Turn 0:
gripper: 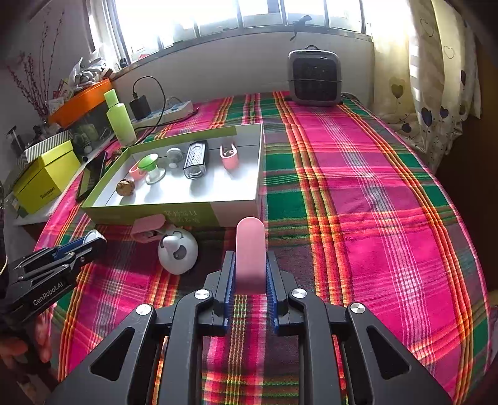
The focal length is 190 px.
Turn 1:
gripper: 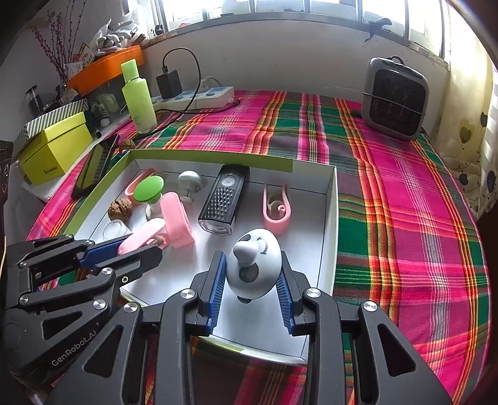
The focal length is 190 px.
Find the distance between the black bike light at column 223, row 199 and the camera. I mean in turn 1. Around 15.1 cm
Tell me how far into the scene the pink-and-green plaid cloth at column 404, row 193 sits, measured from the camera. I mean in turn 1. Around 16.6 cm
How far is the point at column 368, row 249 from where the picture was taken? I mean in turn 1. Around 13.5 cm
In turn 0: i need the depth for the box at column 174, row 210 Around 16.6 cm
